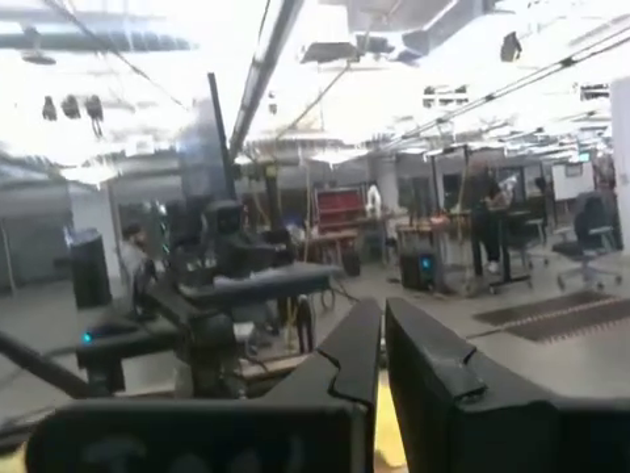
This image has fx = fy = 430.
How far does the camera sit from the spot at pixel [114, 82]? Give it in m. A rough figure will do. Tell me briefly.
Roughly 4.3 metres from the viewpoint.

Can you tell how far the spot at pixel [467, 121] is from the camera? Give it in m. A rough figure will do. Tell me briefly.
Depth: 5.2 metres.

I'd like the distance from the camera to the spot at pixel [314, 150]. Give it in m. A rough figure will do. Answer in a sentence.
I'd estimate 5.2 metres.

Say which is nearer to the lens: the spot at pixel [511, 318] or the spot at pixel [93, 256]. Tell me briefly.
The spot at pixel [93, 256], by the look of it.

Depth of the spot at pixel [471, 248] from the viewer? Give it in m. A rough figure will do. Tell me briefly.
Roughly 5.1 metres.

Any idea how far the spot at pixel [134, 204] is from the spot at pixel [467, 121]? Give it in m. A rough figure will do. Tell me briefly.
Roughly 4.0 metres.

